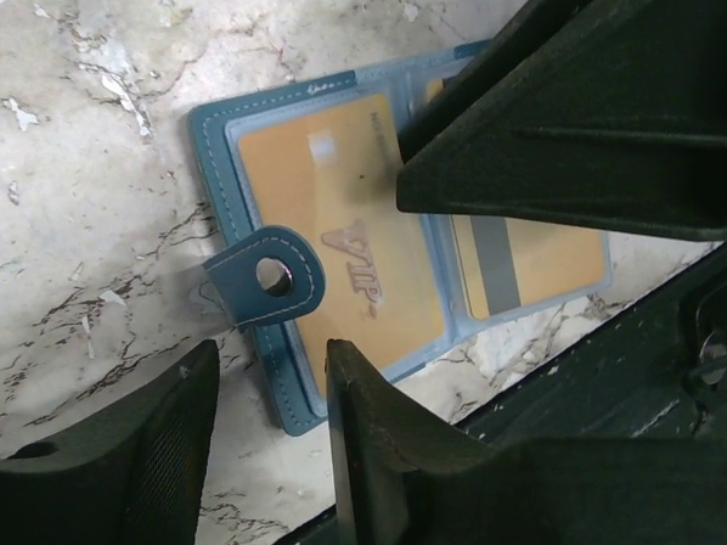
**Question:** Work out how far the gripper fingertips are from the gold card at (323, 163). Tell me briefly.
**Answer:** Close to 59 mm.

